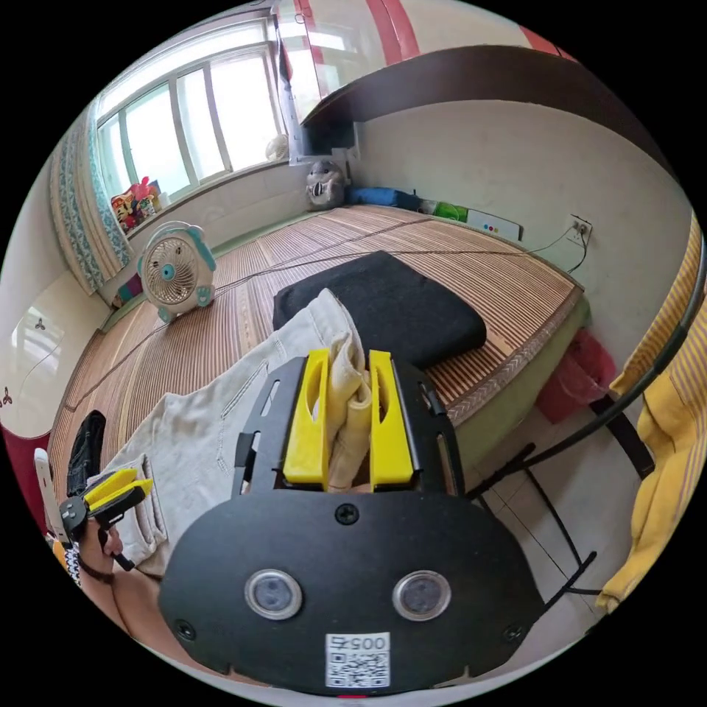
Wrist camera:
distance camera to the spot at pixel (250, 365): 33.0 centimetres
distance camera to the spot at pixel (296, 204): 148.4 centimetres
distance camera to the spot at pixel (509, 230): 78.2 centimetres
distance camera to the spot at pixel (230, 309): 59.7 centimetres
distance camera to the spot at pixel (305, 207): 152.6 centimetres
